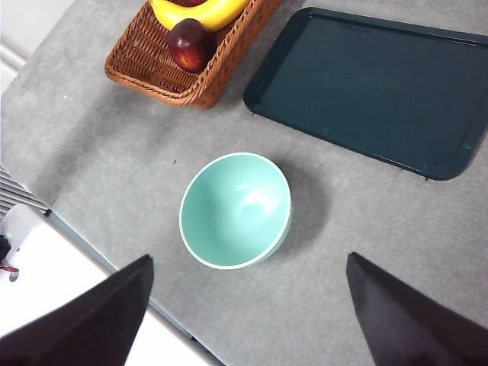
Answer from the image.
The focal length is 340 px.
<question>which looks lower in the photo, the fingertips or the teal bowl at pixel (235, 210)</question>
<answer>the fingertips</answer>
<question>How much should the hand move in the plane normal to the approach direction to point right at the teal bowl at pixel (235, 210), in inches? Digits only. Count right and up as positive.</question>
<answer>[-0.7, -4.0]</answer>
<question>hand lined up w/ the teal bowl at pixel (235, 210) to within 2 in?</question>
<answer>nope</answer>
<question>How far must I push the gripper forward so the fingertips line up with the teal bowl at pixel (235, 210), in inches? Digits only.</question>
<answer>9.9</answer>
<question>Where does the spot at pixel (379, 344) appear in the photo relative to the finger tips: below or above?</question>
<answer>below</answer>
